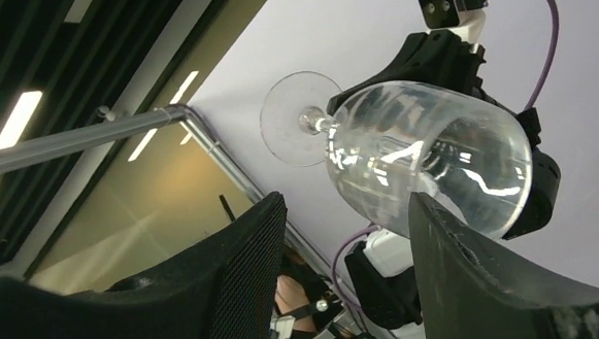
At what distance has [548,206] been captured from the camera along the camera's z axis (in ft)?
1.300

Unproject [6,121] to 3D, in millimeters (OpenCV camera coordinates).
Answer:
(-1560, -265, 2551)

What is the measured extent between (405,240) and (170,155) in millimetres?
2981

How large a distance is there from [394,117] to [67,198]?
3.966 m

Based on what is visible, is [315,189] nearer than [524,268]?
No

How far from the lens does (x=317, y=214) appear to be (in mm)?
1034

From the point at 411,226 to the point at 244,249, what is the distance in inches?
2.43

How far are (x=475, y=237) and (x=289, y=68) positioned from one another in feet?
2.942

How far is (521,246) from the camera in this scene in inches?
32.90

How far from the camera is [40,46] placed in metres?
2.288

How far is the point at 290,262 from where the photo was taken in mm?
1066

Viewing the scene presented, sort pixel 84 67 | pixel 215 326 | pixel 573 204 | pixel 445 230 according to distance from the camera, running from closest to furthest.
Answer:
pixel 215 326 < pixel 445 230 < pixel 573 204 < pixel 84 67

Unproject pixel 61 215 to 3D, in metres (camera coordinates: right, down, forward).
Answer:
(-1.875, 0.361, 3.778)

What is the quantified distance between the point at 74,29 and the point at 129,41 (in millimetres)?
418

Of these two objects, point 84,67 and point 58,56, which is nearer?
point 58,56

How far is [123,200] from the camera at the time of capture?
3.615m

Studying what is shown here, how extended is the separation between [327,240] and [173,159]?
2.487 m

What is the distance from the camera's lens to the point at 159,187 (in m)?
3.440

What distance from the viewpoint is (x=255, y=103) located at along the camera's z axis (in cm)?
102.5

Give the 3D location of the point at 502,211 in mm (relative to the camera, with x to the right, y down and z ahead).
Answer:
(83, 17, 176)

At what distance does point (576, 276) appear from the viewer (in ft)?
2.646

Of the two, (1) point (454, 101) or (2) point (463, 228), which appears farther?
(1) point (454, 101)

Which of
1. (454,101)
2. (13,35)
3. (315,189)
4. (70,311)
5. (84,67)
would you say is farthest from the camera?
(84,67)
